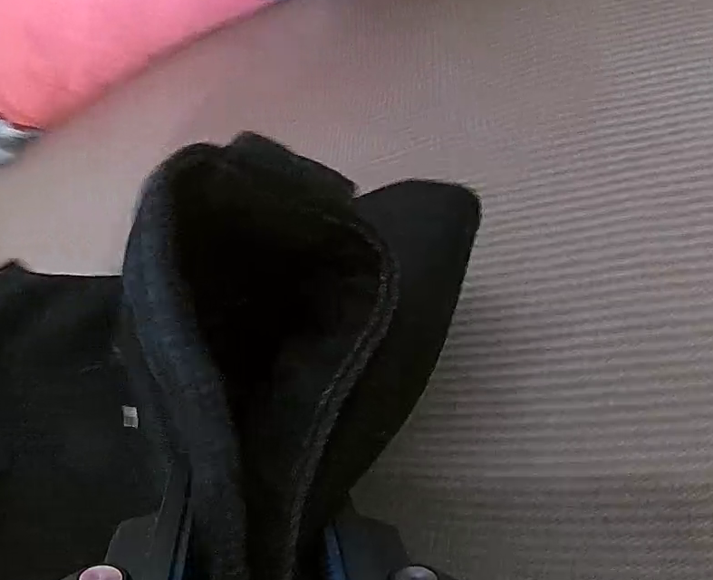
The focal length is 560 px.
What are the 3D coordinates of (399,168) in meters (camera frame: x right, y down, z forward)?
(0.016, -0.043, 0.196)

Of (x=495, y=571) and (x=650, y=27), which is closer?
(x=495, y=571)

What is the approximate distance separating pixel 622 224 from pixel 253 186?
0.340 ft

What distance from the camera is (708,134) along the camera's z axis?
0.136 m

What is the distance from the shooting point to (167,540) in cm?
8.0

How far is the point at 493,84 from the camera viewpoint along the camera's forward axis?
7.33 inches

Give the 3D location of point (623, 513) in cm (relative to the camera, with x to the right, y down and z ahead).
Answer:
(6.6, 5.1, 11.6)

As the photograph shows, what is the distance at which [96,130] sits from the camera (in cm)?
36.6

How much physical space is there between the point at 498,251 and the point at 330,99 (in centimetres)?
11.1

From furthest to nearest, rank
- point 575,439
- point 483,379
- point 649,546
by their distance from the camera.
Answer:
point 483,379 → point 575,439 → point 649,546

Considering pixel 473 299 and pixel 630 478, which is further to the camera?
pixel 473 299

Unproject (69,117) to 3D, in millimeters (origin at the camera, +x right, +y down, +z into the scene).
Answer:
(-239, -153, 417)

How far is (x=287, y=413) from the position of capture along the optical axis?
0.302ft

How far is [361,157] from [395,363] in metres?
0.121

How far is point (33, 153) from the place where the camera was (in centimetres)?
44.3

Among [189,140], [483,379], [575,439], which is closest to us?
[575,439]

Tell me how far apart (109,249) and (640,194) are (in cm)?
25.9

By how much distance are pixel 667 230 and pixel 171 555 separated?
0.461 feet

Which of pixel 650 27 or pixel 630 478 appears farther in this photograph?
pixel 650 27

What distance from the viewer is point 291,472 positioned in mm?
86

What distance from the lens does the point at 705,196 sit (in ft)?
0.433

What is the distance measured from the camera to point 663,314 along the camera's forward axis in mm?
129

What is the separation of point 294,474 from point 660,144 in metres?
0.138
